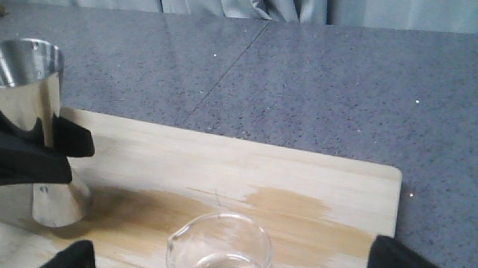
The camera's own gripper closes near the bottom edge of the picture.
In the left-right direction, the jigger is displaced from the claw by 0.12 meters to the left.
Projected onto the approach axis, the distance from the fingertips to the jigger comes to 0.12 meters.
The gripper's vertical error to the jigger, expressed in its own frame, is 0.04 meters up.
